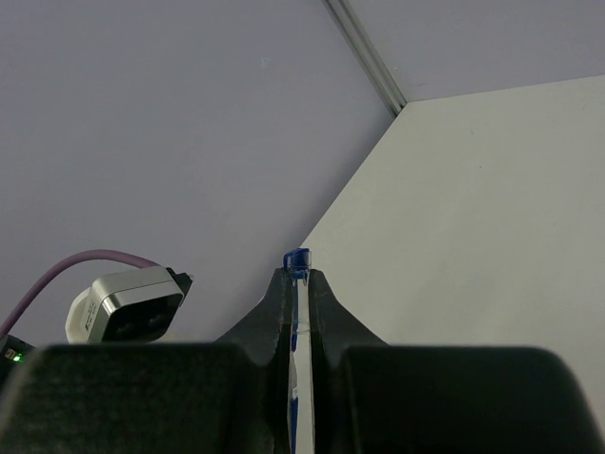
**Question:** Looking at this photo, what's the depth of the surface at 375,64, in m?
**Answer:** 0.772

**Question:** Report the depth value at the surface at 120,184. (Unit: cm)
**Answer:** 57.0

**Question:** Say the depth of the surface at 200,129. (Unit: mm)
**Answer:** 622

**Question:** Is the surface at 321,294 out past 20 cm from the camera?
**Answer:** no

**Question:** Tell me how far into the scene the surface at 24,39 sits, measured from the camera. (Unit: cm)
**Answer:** 48.3

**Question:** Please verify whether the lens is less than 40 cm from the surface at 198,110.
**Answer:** no

